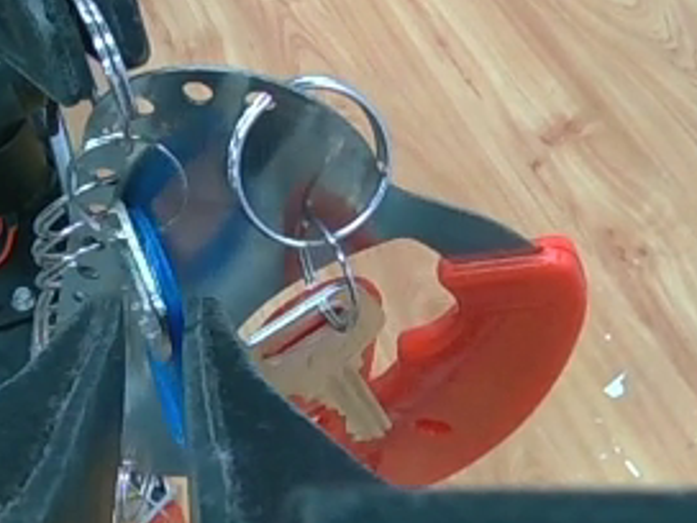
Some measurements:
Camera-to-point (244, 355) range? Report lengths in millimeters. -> Roughly 119 millimetres.
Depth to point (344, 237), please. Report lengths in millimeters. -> Roughly 145 millimetres.
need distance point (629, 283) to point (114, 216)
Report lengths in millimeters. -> Roughly 454 millimetres.
